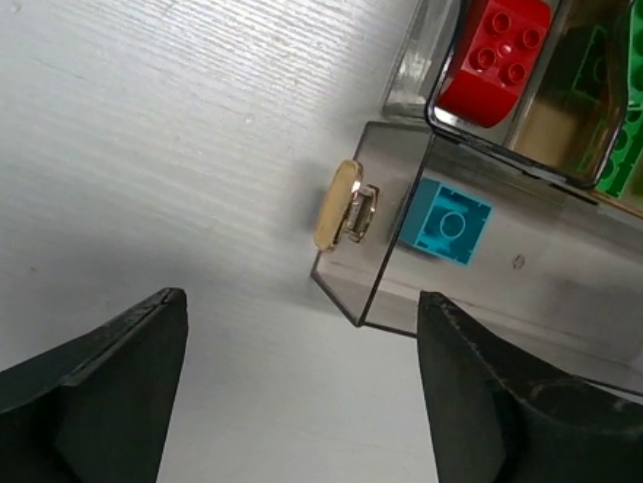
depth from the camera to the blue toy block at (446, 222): 27.7 centimetres
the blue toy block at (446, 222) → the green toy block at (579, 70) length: 9.2 centimetres
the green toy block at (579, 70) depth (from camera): 26.3 centimetres
